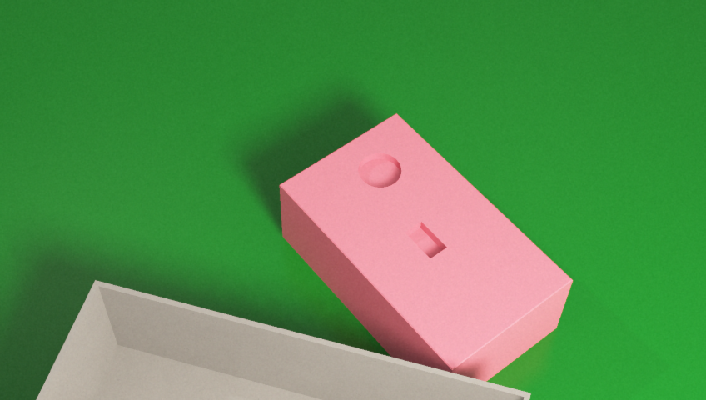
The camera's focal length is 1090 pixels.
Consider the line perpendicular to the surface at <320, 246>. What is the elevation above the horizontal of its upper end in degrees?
0

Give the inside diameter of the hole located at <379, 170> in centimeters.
2

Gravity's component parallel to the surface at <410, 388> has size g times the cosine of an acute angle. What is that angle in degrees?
0

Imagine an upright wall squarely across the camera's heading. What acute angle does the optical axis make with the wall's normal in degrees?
54

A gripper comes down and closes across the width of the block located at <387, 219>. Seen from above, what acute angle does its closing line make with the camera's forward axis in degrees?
51

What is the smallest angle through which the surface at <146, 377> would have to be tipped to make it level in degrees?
0

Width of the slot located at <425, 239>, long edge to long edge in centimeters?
1

